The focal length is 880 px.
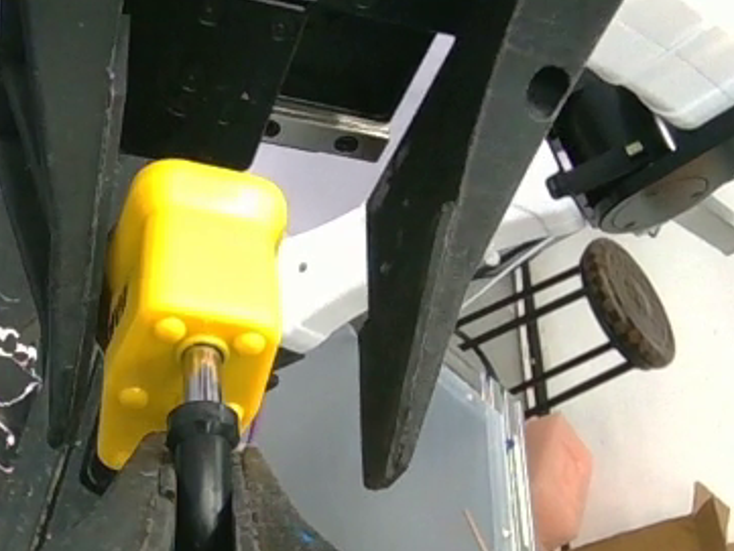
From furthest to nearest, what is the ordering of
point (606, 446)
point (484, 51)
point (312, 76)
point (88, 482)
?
point (606, 446), point (88, 482), point (312, 76), point (484, 51)

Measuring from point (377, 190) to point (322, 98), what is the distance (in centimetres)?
3.1

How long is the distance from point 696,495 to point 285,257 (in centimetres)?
220.3

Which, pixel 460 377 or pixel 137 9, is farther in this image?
pixel 460 377

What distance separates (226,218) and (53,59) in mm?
38

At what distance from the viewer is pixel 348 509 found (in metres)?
0.777

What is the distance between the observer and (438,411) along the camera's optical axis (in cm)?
99.1

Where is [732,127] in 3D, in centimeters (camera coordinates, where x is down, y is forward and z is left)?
(-6.8, 45.0, -16.7)

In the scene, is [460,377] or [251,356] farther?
[460,377]

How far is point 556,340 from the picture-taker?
3.113 metres

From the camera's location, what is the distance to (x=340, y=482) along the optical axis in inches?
30.86

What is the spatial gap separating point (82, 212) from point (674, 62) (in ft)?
1.060

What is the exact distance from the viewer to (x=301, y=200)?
2.920 feet

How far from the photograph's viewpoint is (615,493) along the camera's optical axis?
2.743m

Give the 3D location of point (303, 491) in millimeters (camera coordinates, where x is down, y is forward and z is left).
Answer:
(183, 740, 54)

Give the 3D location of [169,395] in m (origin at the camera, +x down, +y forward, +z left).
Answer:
(0.020, 0.140, 0.032)

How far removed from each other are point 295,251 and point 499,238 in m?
0.124

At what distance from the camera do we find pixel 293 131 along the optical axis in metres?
0.217

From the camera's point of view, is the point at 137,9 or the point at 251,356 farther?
the point at 137,9

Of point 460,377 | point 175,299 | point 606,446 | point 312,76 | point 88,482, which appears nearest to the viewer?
point 175,299

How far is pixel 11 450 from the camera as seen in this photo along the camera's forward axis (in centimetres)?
52.7

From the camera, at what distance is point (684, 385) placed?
2847 millimetres

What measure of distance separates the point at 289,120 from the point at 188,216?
0.075 m
